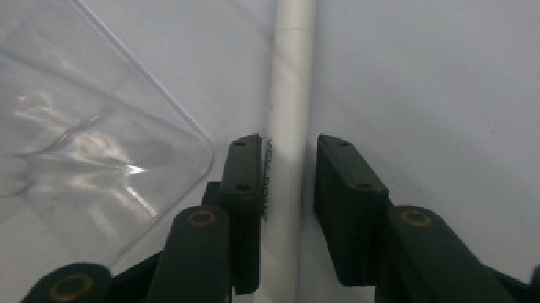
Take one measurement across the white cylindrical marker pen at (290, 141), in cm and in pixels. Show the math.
Real size ≈ 1.0 cm
Edge pixels: (269, 140), (307, 143)
Apparent size = √((307 - 269)² + (143 - 140)²) = 38 px
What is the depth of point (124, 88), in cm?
11.8
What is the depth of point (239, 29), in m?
0.118
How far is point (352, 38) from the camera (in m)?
0.115
